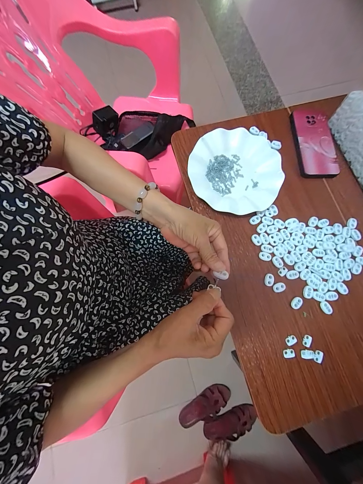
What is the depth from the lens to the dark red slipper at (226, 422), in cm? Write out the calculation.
Edges: (205, 438), (256, 411)
True span across the view ≈ 21.9 cm
Span in the image = √((256 - 205)² + (438 - 411)²) = 58 px
Focal length ≈ 180 px
Depth = focal length × true span / span in the image = 180 × 21.9 / 58 = 68.0 cm
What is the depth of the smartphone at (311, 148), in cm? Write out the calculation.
Edges: (307, 110), (322, 178)
True span across the view ≈ 15.3 cm
Span in the image = √((322 - 307)² + (178 - 110)²) = 70 px
Depth = focal length × true span / span in the image = 180 × 15.3 / 70 = 39.3 cm
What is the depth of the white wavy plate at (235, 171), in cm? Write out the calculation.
Edges: (187, 173), (284, 173)
True span across the view ≈ 19.8 cm
Span in the image = 284 - 187 = 97 px
Depth = focal length × true span / span in the image = 180 × 19.8 / 97 = 36.7 cm
